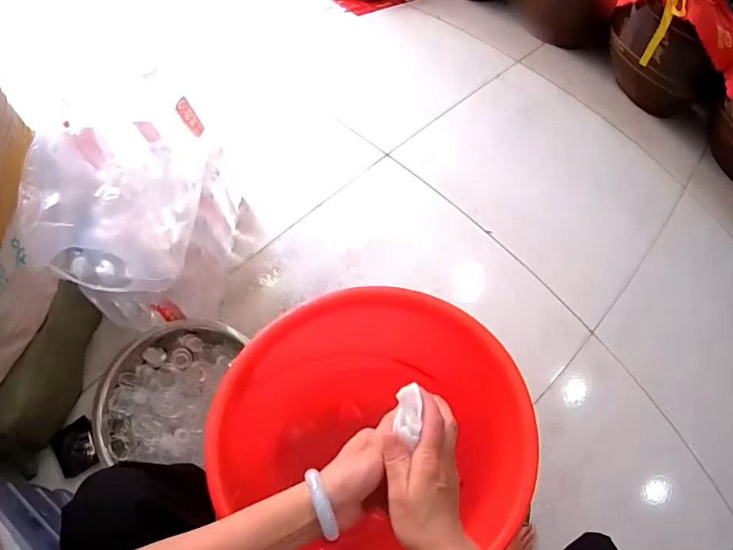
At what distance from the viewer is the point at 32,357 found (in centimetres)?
67.2

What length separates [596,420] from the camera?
783 millimetres

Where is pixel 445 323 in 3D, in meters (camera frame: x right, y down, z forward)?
(0.092, 0.053, 0.556)

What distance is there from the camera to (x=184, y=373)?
723mm

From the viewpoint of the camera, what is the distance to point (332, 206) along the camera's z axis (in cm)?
102.5

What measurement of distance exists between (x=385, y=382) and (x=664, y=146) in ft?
3.365

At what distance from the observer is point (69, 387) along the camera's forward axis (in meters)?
0.753

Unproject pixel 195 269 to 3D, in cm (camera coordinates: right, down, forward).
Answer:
(-28.5, -1.1, 78.1)

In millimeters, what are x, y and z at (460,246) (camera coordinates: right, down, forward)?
(193, -60, 984)

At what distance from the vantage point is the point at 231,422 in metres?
0.515

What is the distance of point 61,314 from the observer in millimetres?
726

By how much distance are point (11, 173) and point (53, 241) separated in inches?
6.12

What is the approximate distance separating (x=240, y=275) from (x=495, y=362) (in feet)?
1.875

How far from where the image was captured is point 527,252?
97.9cm

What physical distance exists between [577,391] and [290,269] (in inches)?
23.78

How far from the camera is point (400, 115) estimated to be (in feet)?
3.690
